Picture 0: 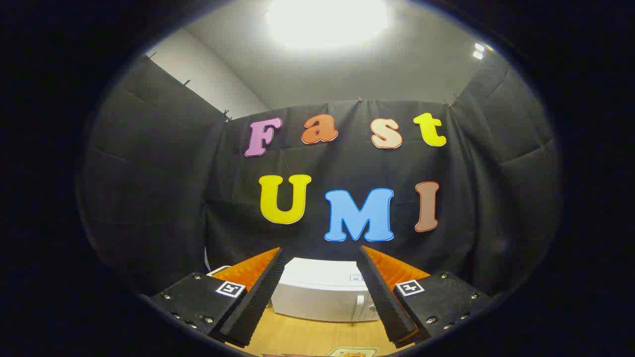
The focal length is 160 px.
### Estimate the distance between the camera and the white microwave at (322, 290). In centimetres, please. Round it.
40 centimeters

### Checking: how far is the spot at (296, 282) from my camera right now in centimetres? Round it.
44 centimeters

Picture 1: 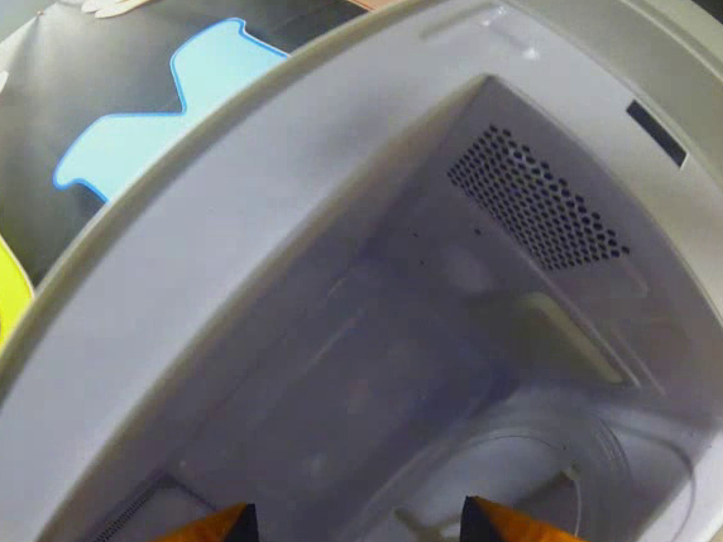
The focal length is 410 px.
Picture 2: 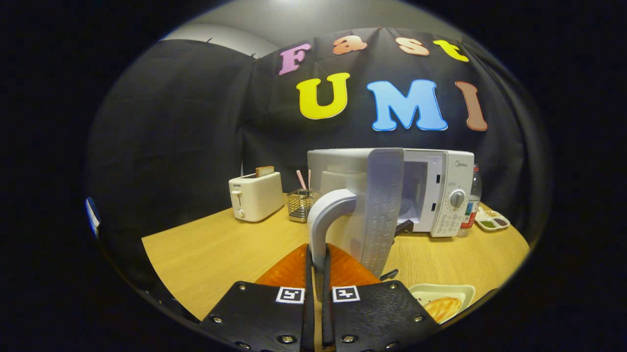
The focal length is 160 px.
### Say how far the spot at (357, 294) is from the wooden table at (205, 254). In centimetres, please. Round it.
42 centimeters

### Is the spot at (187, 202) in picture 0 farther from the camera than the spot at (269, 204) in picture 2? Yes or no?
Yes

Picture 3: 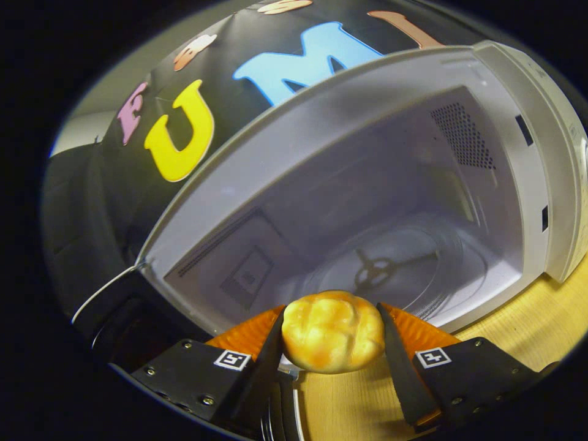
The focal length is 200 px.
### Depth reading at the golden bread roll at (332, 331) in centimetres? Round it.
9 centimeters

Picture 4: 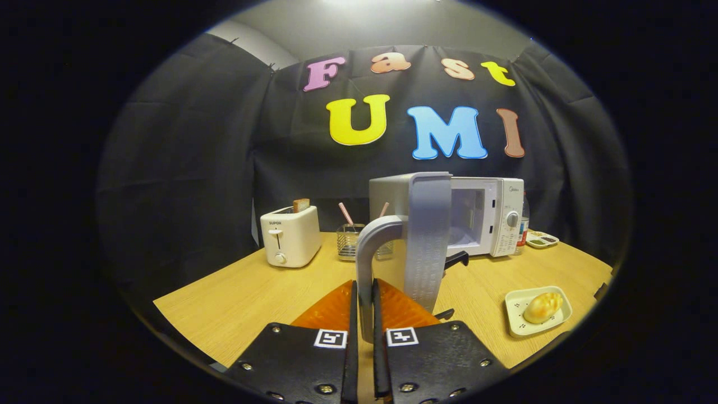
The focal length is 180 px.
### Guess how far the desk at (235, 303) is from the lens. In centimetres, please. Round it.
26 centimeters

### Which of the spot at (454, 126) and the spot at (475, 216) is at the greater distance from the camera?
The spot at (454, 126)

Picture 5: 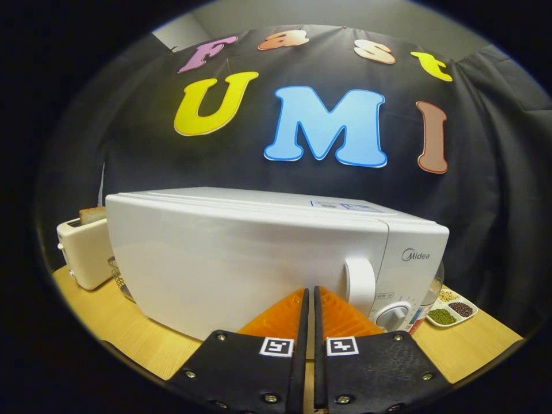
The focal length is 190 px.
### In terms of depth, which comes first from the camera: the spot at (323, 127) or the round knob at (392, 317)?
The round knob at (392, 317)

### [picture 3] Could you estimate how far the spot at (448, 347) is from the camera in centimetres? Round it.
5 centimeters

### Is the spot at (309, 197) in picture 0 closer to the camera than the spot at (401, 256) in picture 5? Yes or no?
No

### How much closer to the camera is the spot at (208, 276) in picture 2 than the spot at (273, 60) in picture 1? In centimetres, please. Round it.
23 centimeters

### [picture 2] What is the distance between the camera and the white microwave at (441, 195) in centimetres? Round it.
28 centimeters

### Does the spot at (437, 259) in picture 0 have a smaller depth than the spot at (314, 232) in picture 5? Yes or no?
No

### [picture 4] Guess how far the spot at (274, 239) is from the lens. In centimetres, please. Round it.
43 centimeters

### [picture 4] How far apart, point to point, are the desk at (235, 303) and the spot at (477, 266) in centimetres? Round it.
57 centimeters

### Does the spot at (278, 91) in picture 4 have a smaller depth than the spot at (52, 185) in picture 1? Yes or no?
No

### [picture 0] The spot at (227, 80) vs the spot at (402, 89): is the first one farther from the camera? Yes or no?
No

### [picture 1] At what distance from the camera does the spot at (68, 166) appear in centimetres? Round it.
41 centimeters

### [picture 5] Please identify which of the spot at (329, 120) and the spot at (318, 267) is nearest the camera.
The spot at (318, 267)

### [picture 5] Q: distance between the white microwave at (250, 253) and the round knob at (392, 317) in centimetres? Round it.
15 centimeters

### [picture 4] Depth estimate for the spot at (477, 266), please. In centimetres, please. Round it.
38 centimeters

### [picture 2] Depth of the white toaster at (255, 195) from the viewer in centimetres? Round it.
49 centimeters

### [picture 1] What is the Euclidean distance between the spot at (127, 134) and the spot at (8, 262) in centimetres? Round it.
23 centimeters

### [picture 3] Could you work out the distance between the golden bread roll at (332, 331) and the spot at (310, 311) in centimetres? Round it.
2 centimeters

